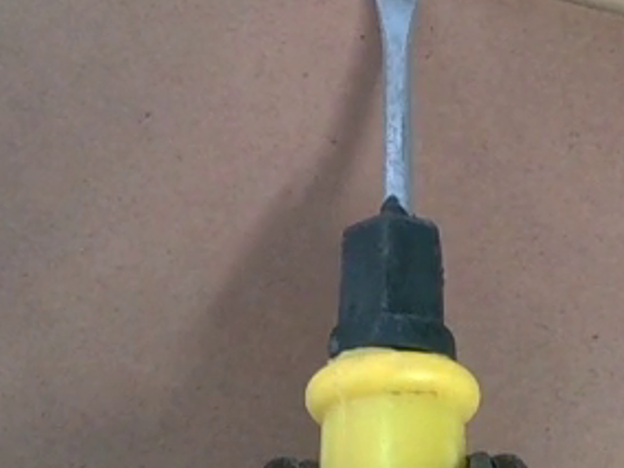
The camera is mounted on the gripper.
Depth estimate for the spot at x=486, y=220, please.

0.126 metres

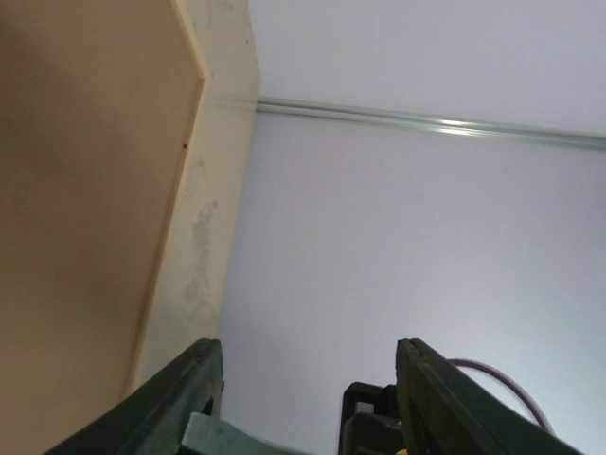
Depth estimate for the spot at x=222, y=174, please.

0.602 metres

